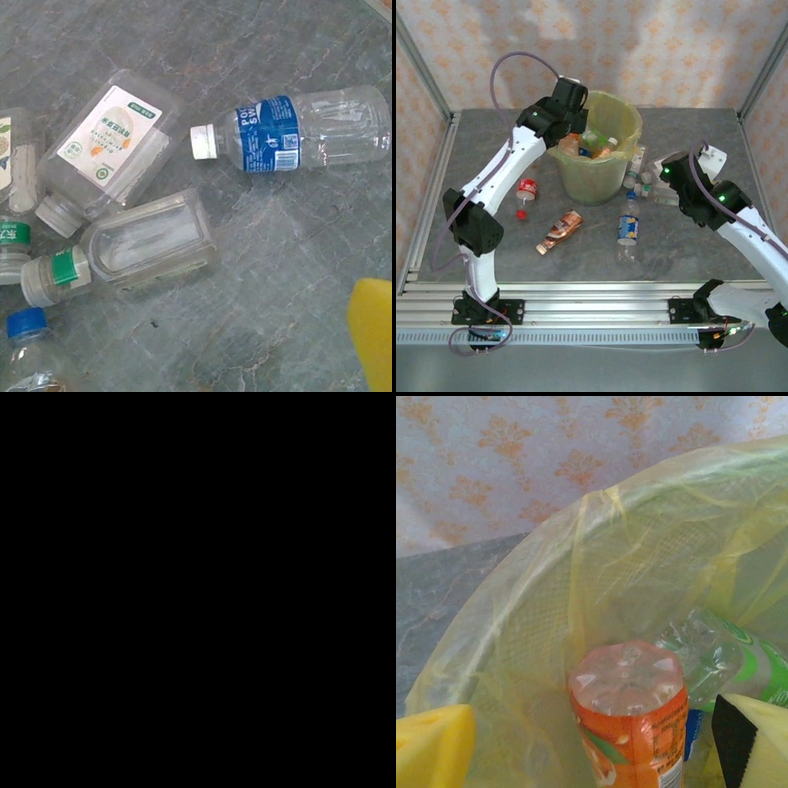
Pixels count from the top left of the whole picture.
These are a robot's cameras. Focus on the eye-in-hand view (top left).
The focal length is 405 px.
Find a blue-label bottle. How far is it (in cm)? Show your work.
Location: (298, 133)
Endpoints: (192, 144), (391, 120)
Apparent size = sqrt((391 - 192)**2 + (144 - 120)**2) = 200 px
Real size ~ 16.0 cm
Distance from the camera = focal length * real size / apparent size = 405 * 16.0 / 200 = 32.4 cm
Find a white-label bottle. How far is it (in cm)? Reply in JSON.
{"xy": [107, 143], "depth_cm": 36.4}
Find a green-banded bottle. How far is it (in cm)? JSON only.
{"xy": [4, 174], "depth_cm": 36.4}
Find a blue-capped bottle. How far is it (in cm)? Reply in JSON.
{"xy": [30, 344], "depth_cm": 31.6}
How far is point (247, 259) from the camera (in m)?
0.346
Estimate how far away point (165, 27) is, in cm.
48.2
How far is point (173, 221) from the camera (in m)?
0.317
